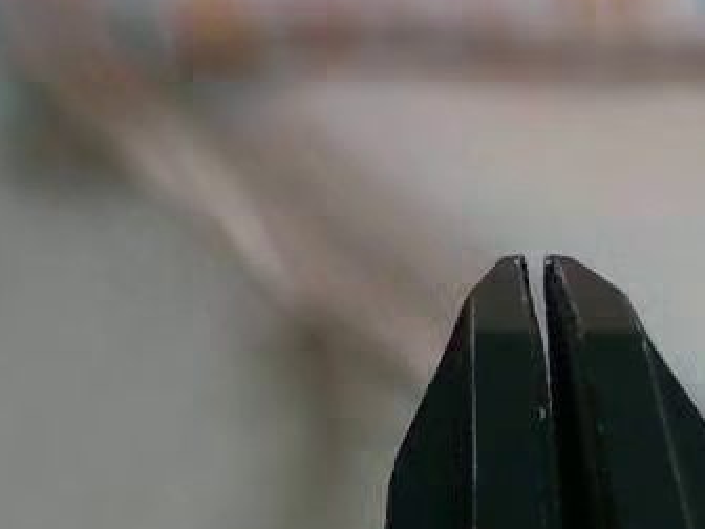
What is the depth value of pixel <599, 290> in m?
Answer: 0.095 metres
What is the depth value of pixel <498, 471> in m?
Answer: 0.073 metres
What is the depth value of pixel <477, 309> in m?
Answer: 0.091 metres
What is the depth value of pixel <523, 460> in m?
Answer: 0.073 metres
What is the depth value of pixel <133, 282> in m?
Answer: 0.869 metres
